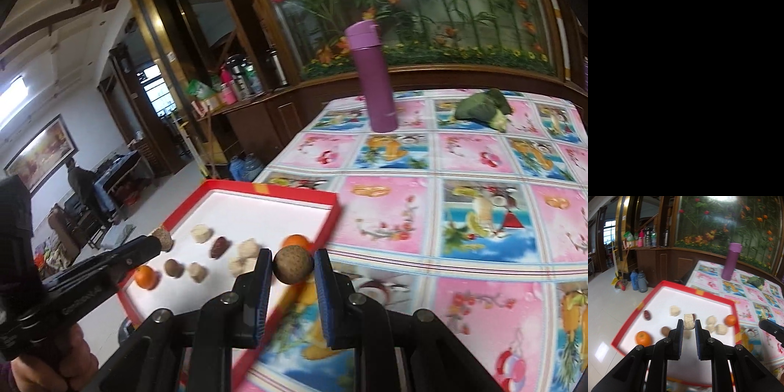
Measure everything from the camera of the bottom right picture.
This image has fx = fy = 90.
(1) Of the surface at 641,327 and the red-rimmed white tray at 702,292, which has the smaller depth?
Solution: surface at 641,327
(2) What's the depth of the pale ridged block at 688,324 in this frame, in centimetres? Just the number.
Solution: 12.5
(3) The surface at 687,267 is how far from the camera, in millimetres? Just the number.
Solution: 1385
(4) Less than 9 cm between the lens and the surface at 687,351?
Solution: no
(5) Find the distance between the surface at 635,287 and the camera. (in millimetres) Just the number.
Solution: 1473
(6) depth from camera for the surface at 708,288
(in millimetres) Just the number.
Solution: 375
